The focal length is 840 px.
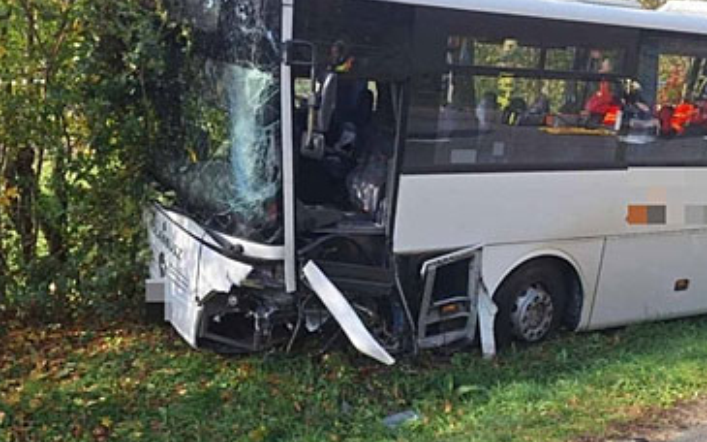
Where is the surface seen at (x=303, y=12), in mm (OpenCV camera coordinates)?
(-315, -1305, 5207)

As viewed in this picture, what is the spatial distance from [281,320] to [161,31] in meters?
2.39

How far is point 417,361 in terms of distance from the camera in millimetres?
6495

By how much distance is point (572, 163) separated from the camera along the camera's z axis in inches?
262

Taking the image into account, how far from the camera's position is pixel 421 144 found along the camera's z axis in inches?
231

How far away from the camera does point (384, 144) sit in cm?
596

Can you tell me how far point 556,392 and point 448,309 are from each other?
3.78ft

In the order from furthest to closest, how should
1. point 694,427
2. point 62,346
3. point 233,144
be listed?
point 62,346 > point 233,144 > point 694,427

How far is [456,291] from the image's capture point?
20.7 feet

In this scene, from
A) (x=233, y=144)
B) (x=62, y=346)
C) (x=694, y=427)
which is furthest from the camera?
(x=62, y=346)

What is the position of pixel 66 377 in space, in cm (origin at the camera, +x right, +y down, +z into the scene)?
(-203, 110, 604)

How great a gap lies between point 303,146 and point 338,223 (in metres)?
0.78

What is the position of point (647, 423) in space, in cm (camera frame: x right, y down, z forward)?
(169, 116, 477)

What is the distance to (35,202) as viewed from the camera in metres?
6.94

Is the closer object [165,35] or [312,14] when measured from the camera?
[312,14]

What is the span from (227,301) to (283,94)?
1480 mm

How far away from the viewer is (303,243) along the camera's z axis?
18.0 ft

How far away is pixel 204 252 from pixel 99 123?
1748 mm

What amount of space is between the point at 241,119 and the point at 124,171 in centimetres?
177

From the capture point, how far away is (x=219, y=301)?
225 inches

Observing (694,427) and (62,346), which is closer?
(694,427)

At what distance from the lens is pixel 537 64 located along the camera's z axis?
6.26 meters

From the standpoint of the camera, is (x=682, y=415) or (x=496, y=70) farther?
(x=496, y=70)
